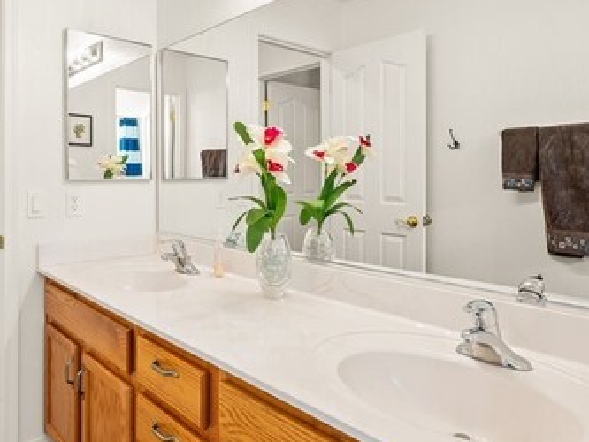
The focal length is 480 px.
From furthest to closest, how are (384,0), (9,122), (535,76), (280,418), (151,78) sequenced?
(151,78), (9,122), (384,0), (535,76), (280,418)

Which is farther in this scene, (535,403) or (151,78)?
(151,78)

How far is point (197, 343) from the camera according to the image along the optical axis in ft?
3.66

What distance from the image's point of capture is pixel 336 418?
805mm

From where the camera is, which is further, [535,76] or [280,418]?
[535,76]

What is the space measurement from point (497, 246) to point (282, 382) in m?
0.66

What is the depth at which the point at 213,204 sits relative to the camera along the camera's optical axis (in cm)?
209

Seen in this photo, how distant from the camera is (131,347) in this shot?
1387mm

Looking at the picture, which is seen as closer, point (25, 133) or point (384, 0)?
point (384, 0)

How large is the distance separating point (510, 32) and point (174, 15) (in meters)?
1.60

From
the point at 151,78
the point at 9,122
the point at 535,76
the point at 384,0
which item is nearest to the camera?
the point at 535,76

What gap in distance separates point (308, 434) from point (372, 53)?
1.07 m

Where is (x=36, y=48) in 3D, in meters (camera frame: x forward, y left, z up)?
(1.90, 1.10, 0.73)

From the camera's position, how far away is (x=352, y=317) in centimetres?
137

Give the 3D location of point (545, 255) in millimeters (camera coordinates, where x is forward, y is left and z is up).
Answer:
(1155, -564, -73)

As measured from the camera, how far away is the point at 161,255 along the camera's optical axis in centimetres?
215

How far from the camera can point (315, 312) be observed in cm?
141

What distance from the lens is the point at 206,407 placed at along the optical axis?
111 cm

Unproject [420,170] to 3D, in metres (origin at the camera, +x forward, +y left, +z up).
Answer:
(1.37, -0.34, 0.15)

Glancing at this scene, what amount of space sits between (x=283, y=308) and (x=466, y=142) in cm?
68

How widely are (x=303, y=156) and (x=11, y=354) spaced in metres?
1.46

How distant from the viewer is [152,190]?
2.37 m

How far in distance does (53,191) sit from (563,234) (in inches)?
73.7
